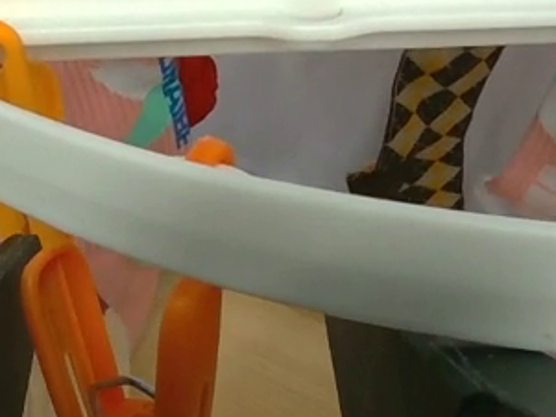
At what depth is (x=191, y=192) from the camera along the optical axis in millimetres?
109

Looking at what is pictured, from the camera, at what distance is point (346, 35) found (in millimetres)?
172

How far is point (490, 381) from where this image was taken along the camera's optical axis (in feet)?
0.27

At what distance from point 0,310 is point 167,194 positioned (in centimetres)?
3.1

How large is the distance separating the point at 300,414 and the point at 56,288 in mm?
491

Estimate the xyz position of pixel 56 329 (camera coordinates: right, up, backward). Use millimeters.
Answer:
(-41, -22, -145)

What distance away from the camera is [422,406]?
0.09 meters

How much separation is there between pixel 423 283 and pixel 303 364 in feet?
1.78

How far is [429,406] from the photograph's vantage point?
0.09 m

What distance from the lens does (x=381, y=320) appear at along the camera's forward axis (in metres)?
0.11

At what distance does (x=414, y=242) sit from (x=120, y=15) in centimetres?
9.1

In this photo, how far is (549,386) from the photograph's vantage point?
8.3 cm

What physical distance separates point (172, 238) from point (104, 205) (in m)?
0.01

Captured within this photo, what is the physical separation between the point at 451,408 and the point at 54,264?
0.08 m

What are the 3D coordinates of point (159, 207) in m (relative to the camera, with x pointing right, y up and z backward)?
(-0.017, 0.000, -0.112)

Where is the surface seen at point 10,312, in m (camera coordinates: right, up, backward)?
(-0.042, -0.016, -0.121)

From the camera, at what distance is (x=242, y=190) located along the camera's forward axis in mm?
106

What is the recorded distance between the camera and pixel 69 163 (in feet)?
0.39
